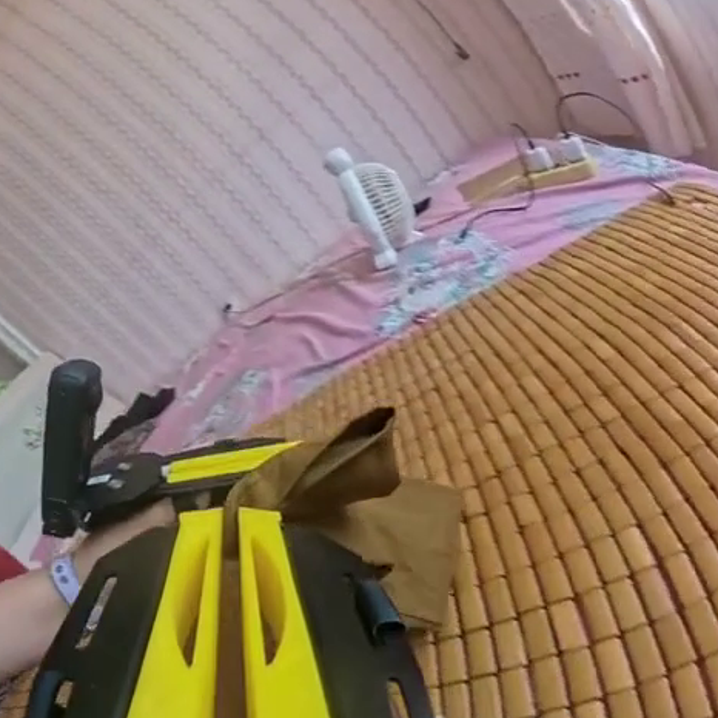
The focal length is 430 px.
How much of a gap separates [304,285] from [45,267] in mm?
1200

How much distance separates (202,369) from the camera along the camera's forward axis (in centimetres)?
151.0

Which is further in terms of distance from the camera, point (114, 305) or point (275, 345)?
point (114, 305)

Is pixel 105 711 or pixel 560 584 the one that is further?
pixel 560 584

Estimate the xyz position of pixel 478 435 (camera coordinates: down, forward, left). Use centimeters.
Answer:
(8.1, 50.6, -14.1)

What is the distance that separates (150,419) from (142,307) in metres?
0.638

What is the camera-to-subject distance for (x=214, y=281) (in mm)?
1790

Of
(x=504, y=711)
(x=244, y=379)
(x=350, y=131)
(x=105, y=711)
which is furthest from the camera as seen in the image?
(x=350, y=131)

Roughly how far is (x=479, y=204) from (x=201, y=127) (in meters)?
1.064

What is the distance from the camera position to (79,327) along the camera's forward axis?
1781 mm

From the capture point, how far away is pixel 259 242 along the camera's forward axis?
1.753 m

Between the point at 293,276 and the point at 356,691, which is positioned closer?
the point at 356,691

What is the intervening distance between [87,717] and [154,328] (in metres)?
2.000

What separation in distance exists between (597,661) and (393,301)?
791 millimetres

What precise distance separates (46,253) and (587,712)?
220.4cm

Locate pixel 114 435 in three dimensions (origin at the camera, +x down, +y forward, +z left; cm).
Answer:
(24.1, 140.3, 88.7)

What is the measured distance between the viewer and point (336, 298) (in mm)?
1211

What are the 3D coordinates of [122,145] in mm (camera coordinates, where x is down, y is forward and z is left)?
(-924, 1529, 844)

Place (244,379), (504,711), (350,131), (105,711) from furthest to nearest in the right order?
(350,131)
(244,379)
(504,711)
(105,711)

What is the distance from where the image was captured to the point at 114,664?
51 millimetres

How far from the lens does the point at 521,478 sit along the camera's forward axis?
422 millimetres

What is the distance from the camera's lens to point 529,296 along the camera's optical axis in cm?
67.8

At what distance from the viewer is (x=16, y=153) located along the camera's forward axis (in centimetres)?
144.9
